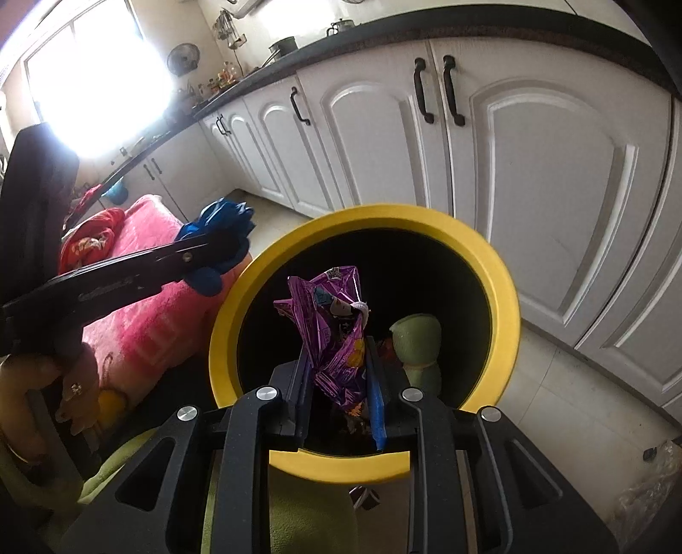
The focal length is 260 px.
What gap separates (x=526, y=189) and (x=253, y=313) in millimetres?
462

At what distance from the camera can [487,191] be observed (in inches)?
16.37

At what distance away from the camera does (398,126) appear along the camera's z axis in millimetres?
464

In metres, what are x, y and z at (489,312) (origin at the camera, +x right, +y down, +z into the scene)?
(0.123, 0.027, 0.188)

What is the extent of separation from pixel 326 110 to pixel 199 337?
0.606 metres

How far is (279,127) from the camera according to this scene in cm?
78.5

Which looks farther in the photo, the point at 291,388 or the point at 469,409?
the point at 469,409

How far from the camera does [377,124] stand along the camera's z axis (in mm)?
502

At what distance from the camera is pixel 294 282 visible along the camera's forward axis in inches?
4.59

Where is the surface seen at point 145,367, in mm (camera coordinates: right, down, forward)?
(-200, 90, 205)

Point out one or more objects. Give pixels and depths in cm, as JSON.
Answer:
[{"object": "blue bag", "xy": [221, 222], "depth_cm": 15.6}, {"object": "purple snack wrapper", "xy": [336, 324], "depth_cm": 10.9}]

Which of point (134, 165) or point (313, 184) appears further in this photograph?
point (134, 165)

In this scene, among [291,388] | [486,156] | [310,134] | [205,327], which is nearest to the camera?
[291,388]

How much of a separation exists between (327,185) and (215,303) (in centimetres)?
69.1

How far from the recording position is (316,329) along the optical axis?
10.5 cm

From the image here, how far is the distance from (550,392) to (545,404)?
0.035 meters

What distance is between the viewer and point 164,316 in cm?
21.8

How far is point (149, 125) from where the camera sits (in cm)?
142.0
